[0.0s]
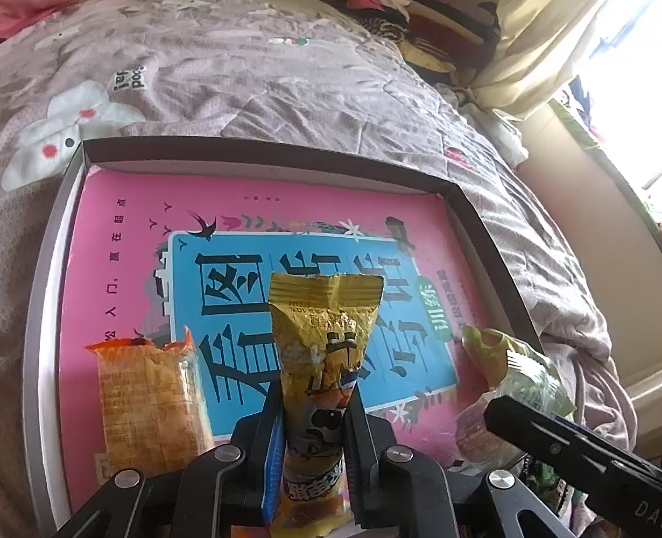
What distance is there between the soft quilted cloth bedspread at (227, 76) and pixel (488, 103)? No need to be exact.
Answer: About 144 cm.
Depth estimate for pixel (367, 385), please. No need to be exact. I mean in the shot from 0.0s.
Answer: About 17 cm.
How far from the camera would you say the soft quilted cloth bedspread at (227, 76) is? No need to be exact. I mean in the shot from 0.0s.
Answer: About 32 cm.
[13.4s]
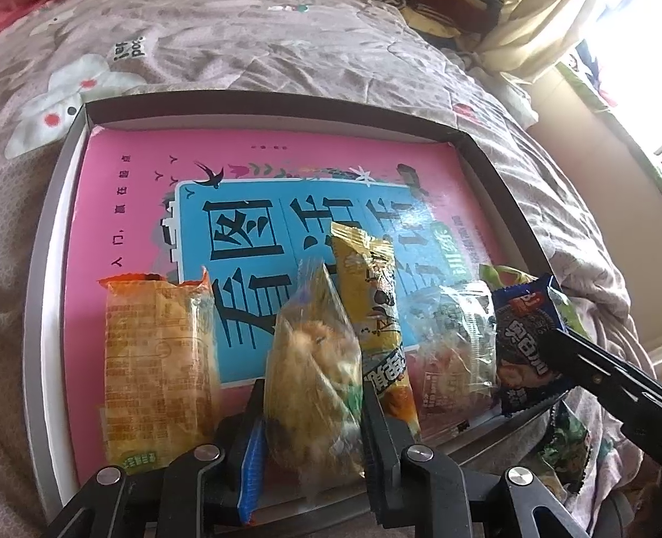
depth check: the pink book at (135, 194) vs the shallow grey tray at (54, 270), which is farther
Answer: The pink book.
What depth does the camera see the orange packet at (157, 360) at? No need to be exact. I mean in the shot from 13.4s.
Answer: About 10 cm.
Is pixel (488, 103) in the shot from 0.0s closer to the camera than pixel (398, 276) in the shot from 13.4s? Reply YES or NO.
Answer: NO.
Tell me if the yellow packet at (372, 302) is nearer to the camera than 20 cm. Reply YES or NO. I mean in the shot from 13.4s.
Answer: YES.
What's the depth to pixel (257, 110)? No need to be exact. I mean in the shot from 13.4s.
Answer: About 20 cm.
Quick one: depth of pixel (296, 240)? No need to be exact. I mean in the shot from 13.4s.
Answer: About 17 cm.
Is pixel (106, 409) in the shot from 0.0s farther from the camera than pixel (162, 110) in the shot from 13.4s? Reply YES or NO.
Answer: NO.
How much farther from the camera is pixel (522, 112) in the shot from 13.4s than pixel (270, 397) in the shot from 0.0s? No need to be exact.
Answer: 102 cm.
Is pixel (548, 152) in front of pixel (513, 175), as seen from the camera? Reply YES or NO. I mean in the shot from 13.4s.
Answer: NO.
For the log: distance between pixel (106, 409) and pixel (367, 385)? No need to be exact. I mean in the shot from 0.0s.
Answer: About 13 cm.
